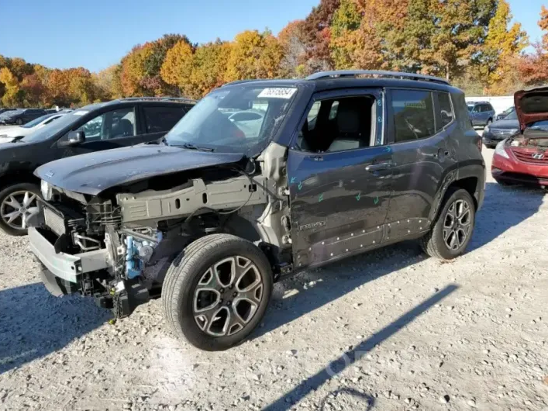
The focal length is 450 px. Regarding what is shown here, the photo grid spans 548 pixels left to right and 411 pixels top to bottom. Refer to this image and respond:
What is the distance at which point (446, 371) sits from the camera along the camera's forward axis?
10.2 feet

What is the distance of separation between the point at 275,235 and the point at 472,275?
8.04ft

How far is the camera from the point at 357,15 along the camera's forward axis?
53.9 m

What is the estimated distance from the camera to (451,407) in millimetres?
2733

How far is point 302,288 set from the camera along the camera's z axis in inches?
175

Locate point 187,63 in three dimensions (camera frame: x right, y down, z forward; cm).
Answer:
(-1244, -2045, 6474)

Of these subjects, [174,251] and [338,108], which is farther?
[338,108]

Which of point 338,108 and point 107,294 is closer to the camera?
point 107,294

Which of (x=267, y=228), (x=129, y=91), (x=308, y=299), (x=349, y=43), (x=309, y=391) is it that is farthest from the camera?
(x=129, y=91)

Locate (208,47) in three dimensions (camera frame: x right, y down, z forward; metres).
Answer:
(-9.16, -21.93, 62.26)

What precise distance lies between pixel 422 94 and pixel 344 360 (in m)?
2.92

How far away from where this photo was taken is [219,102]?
440cm

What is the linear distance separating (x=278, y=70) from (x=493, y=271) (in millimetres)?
50179

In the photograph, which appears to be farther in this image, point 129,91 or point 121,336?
point 129,91

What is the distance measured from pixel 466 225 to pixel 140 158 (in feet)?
12.5

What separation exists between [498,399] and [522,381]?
30 centimetres

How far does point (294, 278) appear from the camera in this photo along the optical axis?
4685 millimetres

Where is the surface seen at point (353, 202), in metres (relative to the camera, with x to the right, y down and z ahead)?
(0.70, -0.03, 3.95)

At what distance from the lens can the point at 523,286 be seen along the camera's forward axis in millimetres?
4441

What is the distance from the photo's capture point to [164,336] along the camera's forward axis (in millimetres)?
3579

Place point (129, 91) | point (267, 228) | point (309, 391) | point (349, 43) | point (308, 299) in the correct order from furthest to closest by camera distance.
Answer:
point (129, 91) → point (349, 43) → point (308, 299) → point (267, 228) → point (309, 391)

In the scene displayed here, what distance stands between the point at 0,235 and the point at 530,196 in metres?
9.01

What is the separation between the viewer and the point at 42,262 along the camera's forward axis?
3489mm
